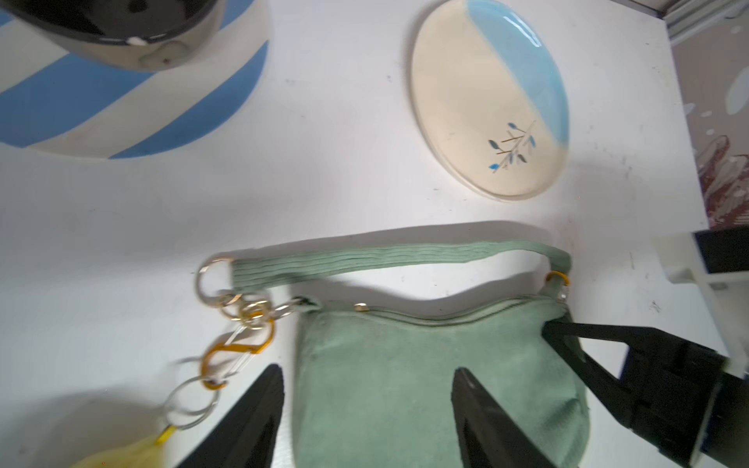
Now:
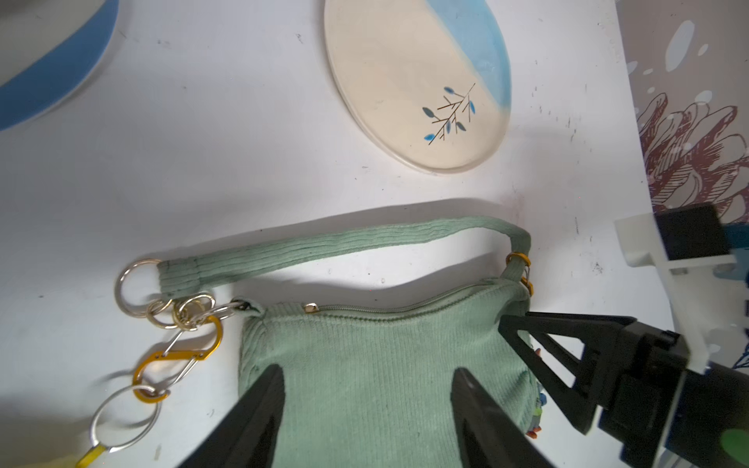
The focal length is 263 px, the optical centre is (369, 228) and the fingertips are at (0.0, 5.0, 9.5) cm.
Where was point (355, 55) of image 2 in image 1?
[434, 94]
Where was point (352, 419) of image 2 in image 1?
[393, 418]
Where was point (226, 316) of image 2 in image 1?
[286, 312]
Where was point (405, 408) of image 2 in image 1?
[442, 413]
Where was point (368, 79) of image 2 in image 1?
[443, 114]
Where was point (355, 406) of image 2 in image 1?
[397, 405]
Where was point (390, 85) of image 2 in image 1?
[462, 119]
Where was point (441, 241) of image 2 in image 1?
[483, 262]
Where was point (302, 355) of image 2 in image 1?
[353, 348]
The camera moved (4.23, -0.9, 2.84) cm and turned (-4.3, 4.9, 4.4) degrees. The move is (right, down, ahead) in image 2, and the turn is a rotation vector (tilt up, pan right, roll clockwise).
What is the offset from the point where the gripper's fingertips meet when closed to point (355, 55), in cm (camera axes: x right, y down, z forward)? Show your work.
In image 1: (434, 94)
Lens distortion: small
Corrected for the turn = (434, 94) rotated by (4.3, -4.9, -4.4) degrees = (401, 67)
Disparity in x = 401 - 355 = 46 px
Pixels from centre = 401 - 369 = 32 px
Depth = (focal length * move right - pixels from centre * move ahead) / disparity = (263 * 4.23 - 32 * 2.84) / 46 = (1112.49 - 90.88) / 46 = 1021.61 / 46 = 22.2 cm
Right of the camera ~ -1.2 cm
Down from the camera ~ -13.7 cm
Offset = (right, down, depth) - fingertips = (-1.2, -13.7, 22.2) - (0.0, 5.0, 9.5) = (-1.2, -18.7, 12.7) cm
Between the fingers? no
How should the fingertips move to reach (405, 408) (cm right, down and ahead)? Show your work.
In image 1: (442, 413)
Lens distortion: small
Corrected for the turn = (442, 413) rotated by (4.3, -4.9, -4.4) degrees = (428, 377)
Disparity in y = 377 - 408 = -31 px
Pixels from centre = 377 - 228 = 149 px
Depth = (focal length * move down - pixels from centre * move ahead) / disparity = (263 * (-0.9) - 149 * 2.84) / (-31) = (-236.7 - 423.16) / (-31) = -659.86 / (-31) = 21.3 cm
Right of the camera ~ 2.9 cm
Down from the camera ~ 13.7 cm
Offset = (right, down, depth) - fingertips = (2.9, 13.7, 21.3) - (0.0, 5.0, 9.5) = (2.9, 8.7, 11.8) cm
Between the fingers? no
